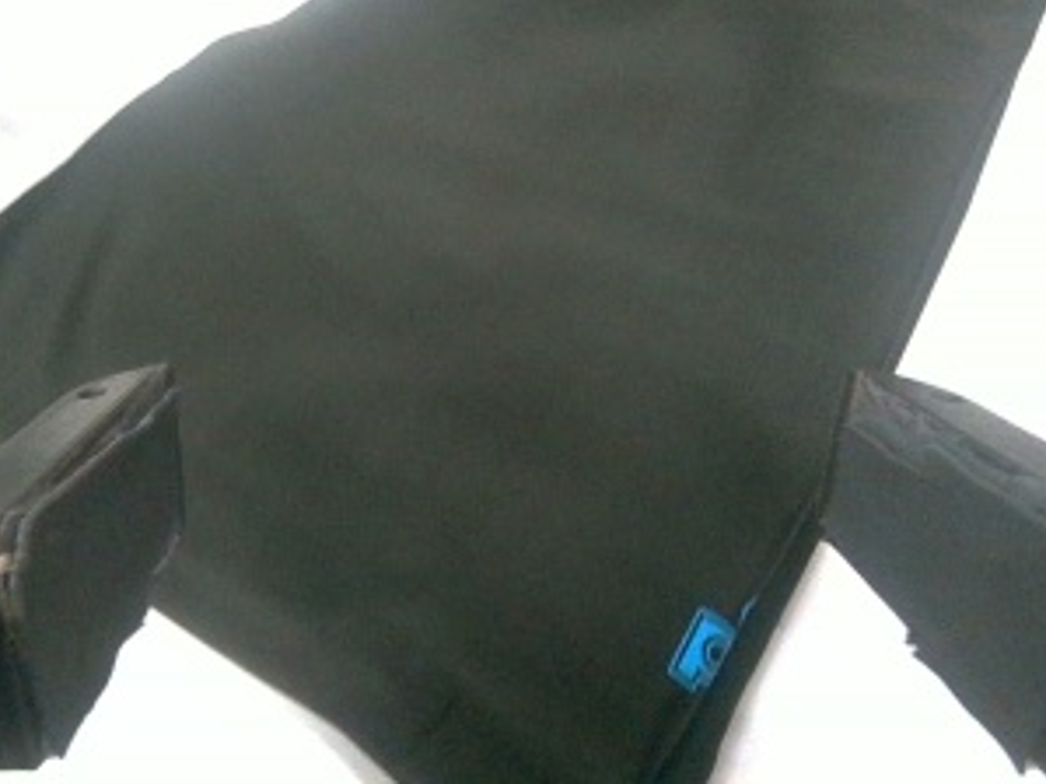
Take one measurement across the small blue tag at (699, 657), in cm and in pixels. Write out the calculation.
Physical span ≈ 1.3 cm
Opposite edges: (684, 688), (720, 616)
Apparent span = √((720 − 684)² + (688 − 616)²) = 80 px
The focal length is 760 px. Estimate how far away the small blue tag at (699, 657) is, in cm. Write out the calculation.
Depth = focal length × physical span / apparent span = 760 × 1.3 / 80 = 12.3 cm
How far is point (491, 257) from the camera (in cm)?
17.1
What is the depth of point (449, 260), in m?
0.173
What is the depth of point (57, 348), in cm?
18.4
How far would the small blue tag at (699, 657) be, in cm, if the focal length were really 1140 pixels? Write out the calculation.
Depth = focal length × physical span / apparent span = 1140 × 1.3 / 80 = 18.5 cm
